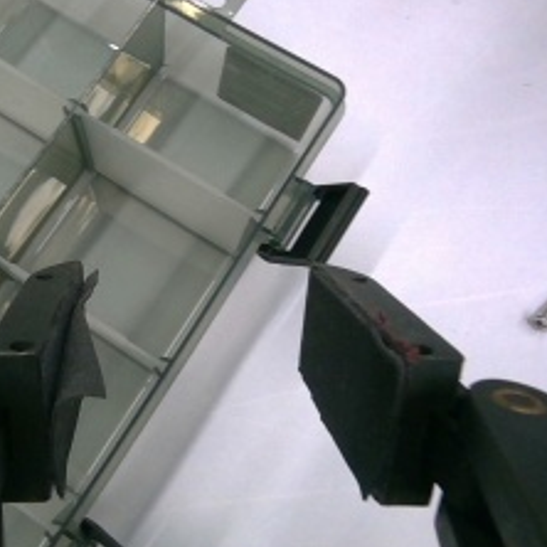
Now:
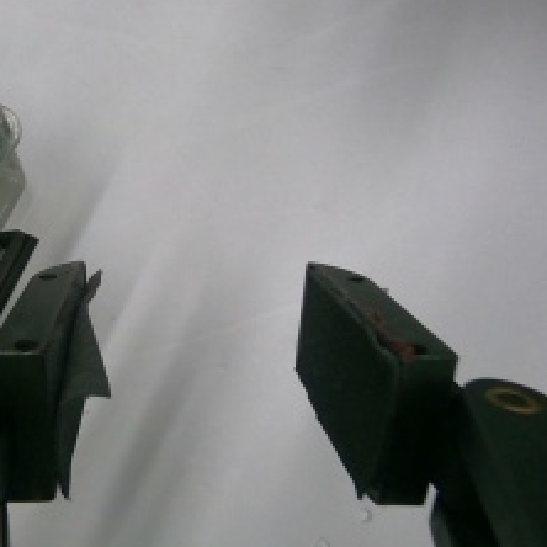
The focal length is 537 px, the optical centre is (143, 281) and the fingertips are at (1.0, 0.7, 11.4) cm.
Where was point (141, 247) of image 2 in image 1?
[392, 222]
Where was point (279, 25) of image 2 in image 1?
[533, 47]
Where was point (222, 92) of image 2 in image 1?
[475, 99]
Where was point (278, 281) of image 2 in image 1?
[506, 267]
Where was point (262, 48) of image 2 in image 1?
[514, 65]
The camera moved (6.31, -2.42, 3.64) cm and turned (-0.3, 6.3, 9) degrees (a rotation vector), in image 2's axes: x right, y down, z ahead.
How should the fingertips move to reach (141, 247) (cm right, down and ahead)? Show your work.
In image 1: (392, 222)
Lens distortion: small
With the camera's turn undone = (392, 222) rotated by (0.3, -6.3, -9) degrees = (312, 190)
Shift in x = 312 - 141 = 171 px
Pixels from centre = 312 - 143 = 169 px
Depth = (focal length × move right - pixels from centre × move ahead) / shift = (537 × 6.31 - 169 × 3.64) / 171 = (3388.47 - 615.16) / 171 = 2773.31 / 171 = 16.2 cm
Right of the camera = (x - centre x) × depth / focal length = (141 - 143) × 16.2 / 537 = -0.1 cm
Down from the camera = (y - centre y) × depth / focal length = (247 - 281) × 16.2 / 537 = -1.0 cm
From the fingertips = (right, down, depth) - fingertips = (-0.1, -1.0, 16.2) - (1.0, 0.7, 11.4) = (-1.1, -1.7, 4.8) cm
Between the fingers? no
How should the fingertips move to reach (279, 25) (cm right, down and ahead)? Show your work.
In image 1: (533, 47)
Lens distortion: small
With the camera's turn undone = (533, 47) rotated by (0.3, -6.3, -9) degrees = (412, 9)
Shift in x = 412 - 279 = 133 px
Pixels from centre = 412 - 143 = 269 px
Depth = (focal length × move right - pixels from centre × move ahead) / shift = (537 × 6.31 - 269 × 3.64) / 133 = (3388.47 - 979.16) / 133 = 2409.31 / 133 = 18.1 cm
Right of the camera = (x - centre x) × depth / focal length = (279 - 143) × 18.1 / 537 = 4.6 cm
Down from the camera = (y - centre y) × depth / focal length = (25 - 281) × 18.1 / 537 = -8.6 cm
From the fingertips = (right, down, depth) - fingertips = (4.6, -8.6, 18.1) - (1.0, 0.7, 11.4) = (3.6, -9.3, 6.7) cm
Between the fingers? no
